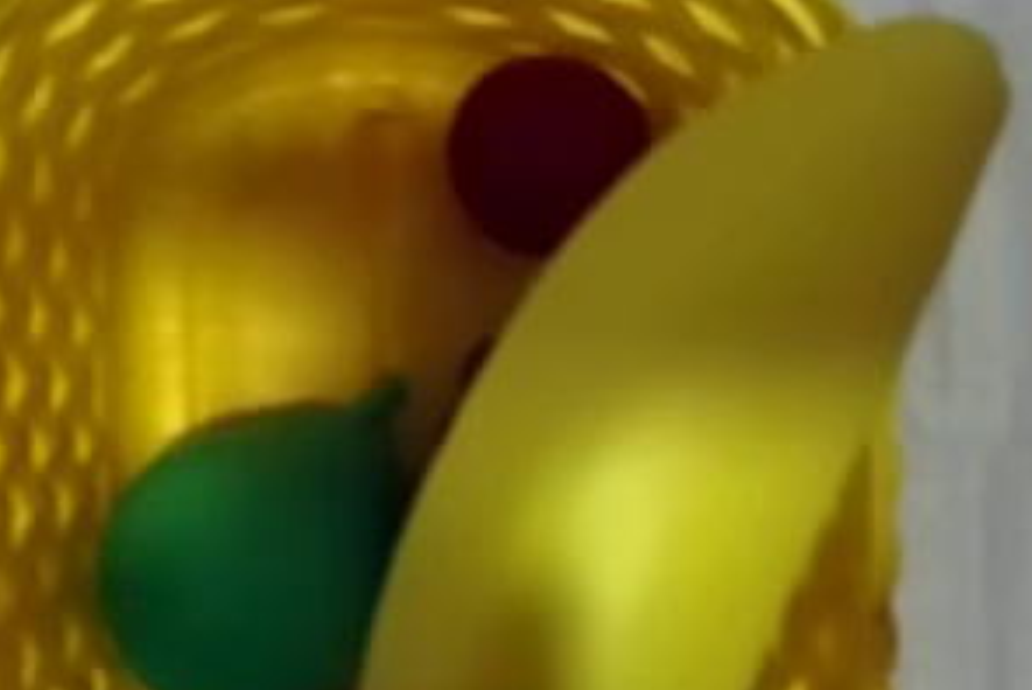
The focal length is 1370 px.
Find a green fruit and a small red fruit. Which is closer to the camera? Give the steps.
Green fruit: pixel (243, 558), depth: about 26.4 cm
Small red fruit: pixel (540, 141), depth: about 29.6 cm
Depths: 26.4 < 29.6
Closer to the camera: green fruit
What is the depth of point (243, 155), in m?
0.318
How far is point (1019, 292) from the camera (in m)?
0.351
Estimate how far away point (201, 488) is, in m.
0.270
